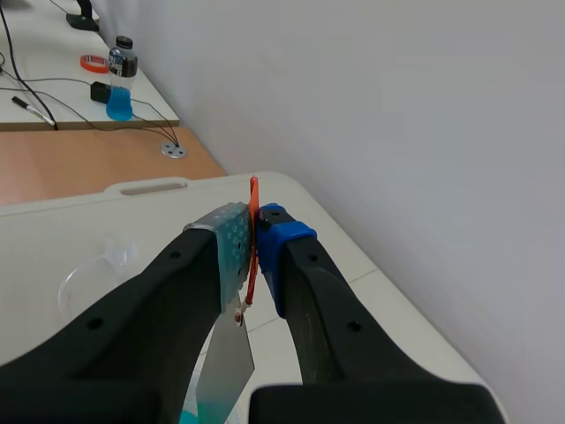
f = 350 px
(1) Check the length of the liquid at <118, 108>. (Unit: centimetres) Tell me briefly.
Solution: Looks like 9.3 cm.
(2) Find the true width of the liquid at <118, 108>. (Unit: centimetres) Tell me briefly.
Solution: Probably around 6.3 cm.
